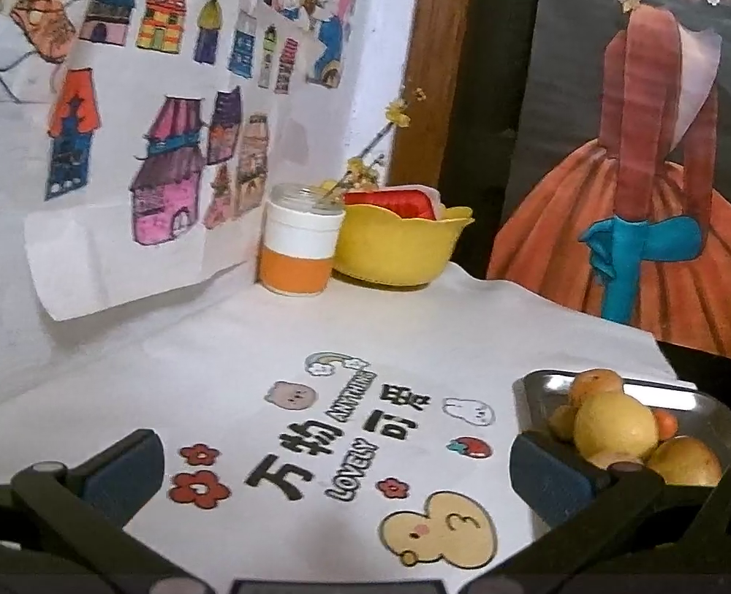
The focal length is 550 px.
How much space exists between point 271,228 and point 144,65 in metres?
0.26

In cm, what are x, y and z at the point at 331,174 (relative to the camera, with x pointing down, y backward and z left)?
(-17.3, -76.0, 4.7)

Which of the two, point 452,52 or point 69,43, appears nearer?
point 69,43

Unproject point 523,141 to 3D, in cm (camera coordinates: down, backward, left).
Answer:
(-28.3, -93.7, -28.9)

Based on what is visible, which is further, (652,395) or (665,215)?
(665,215)

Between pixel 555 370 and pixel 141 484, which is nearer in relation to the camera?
pixel 141 484

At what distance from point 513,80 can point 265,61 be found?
590 millimetres

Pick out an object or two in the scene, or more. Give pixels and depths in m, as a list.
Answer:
- tray [690, 403]: 0.433 m
- lemon [616, 424]: 0.316 m

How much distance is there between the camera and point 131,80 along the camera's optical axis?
12.25 inches

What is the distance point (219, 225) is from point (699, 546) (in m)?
0.45

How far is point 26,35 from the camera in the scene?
0.22 meters

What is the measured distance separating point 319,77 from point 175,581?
64.3 cm

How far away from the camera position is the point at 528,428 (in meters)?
0.38

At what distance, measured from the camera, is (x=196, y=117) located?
1.254 ft

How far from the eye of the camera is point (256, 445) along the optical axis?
0.992 feet

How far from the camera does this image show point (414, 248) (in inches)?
24.28

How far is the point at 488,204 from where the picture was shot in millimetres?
983

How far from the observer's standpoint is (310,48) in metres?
0.57
